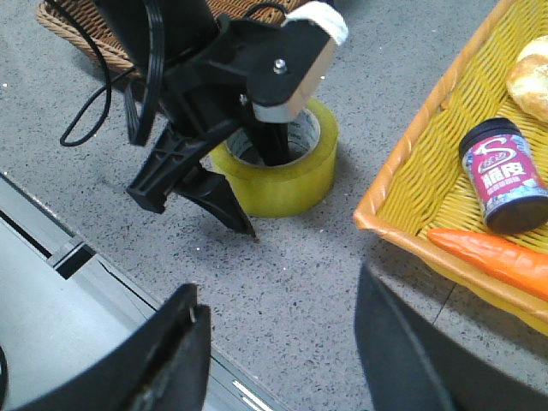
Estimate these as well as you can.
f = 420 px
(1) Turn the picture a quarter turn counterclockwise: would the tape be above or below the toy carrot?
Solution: Below.
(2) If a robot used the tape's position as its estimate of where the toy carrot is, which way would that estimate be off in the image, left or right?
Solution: Left.
